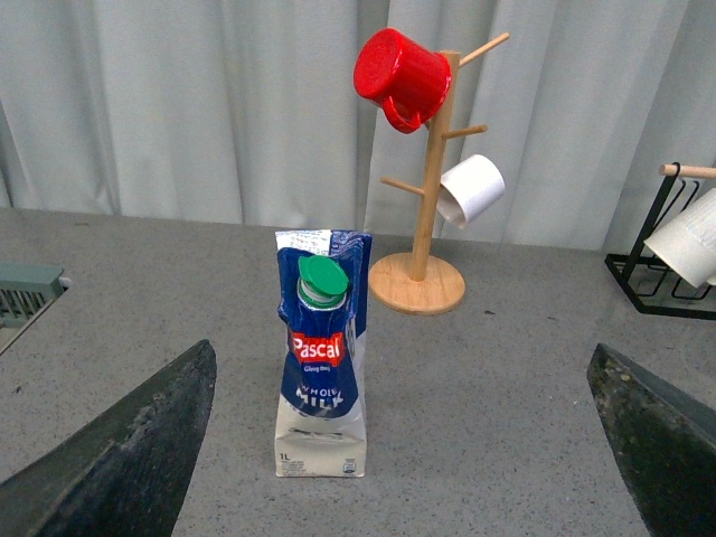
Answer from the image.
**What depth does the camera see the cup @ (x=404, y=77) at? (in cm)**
The depth is 40.2 centimetres.

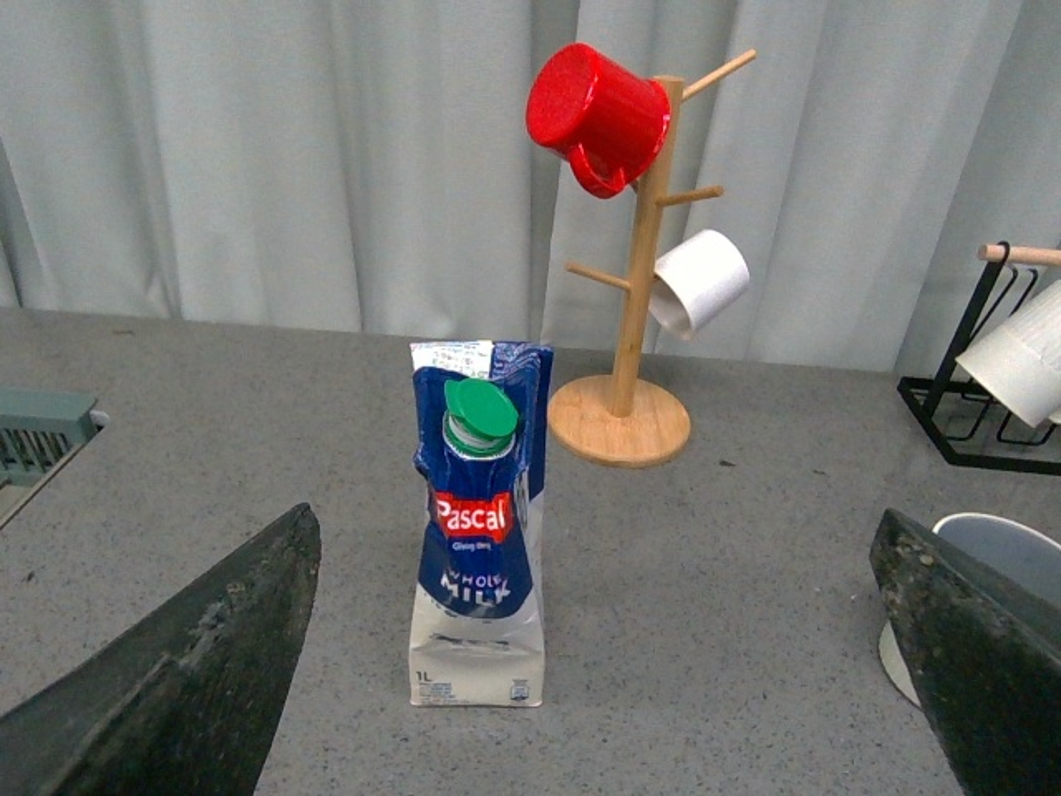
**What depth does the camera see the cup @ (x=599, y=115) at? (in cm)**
The depth is 40.2 centimetres.

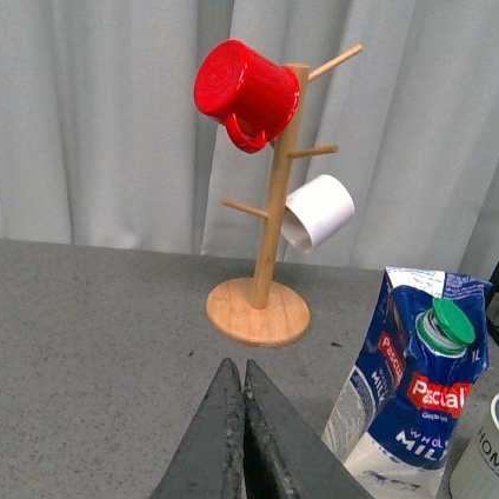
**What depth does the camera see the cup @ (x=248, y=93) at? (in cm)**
The depth is 39.1 centimetres.

